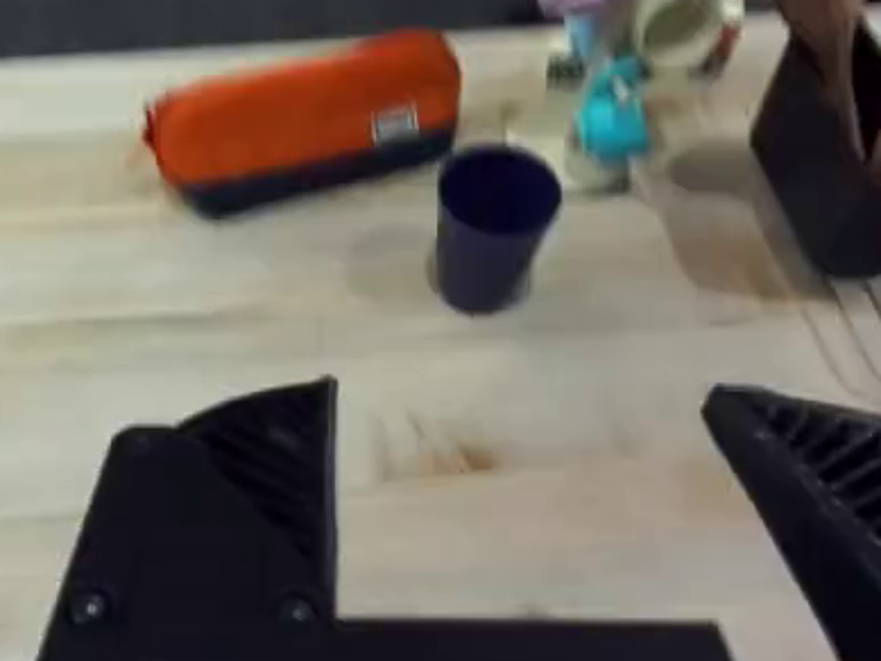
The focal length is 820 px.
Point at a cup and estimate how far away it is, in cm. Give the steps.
Pixel: (499, 193)
Edge pixels: (491, 310), (503, 145)
Apparent span = sqrt((503 - 491)^2 + (310 - 145)^2) = 165 px
Physical span: about 10.8 cm
Depth = focal length * physical span / apparent span = 820 * 10.8 / 165 = 53.7 cm
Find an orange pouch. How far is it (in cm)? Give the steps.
Pixel: (263, 136)
Edge pixels: (156, 162), (459, 84)
Apparent span = sqrt((459 - 156)^2 + (162 - 84)^2) = 313 px
Physical span: about 23.1 cm
Depth = focal length * physical span / apparent span = 820 * 23.1 / 313 = 60.5 cm
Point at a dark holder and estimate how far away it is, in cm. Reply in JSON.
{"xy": [857, 218], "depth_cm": 50.2}
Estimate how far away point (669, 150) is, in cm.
65.5
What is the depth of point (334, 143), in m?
0.597
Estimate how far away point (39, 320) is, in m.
0.571
